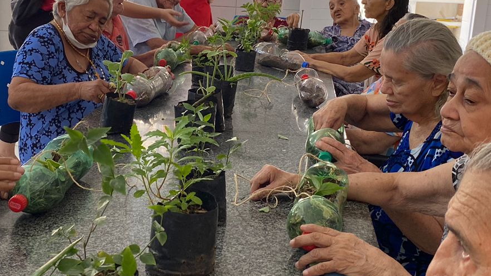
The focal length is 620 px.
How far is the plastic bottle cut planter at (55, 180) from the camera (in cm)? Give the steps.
Opposite edges: (69, 139), (8, 205)
True size ≈ 19.5 cm
Apparent size = √((69 - 8)² + (205 - 139)²) = 90 px
Depth = focal length · true size / apparent size = 620 · 19.5 / 90 = 134.3 cm
